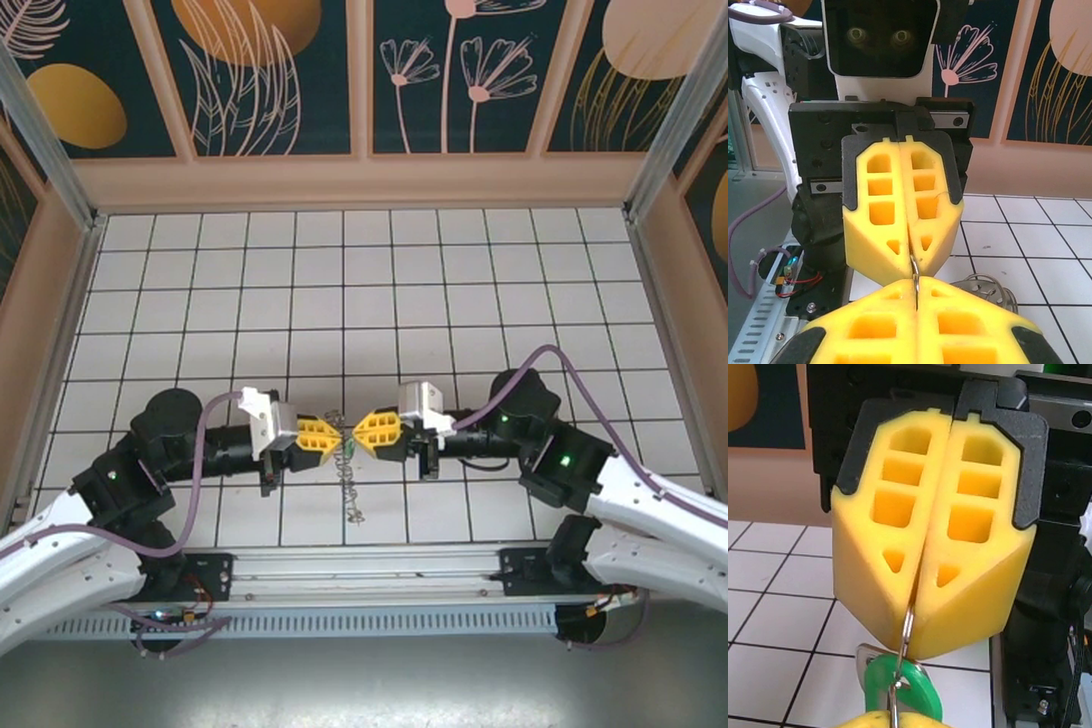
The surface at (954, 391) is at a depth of 5.5 inches.
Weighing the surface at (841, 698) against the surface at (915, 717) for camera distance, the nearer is the surface at (915, 717).
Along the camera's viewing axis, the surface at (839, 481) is 4.4 inches out.
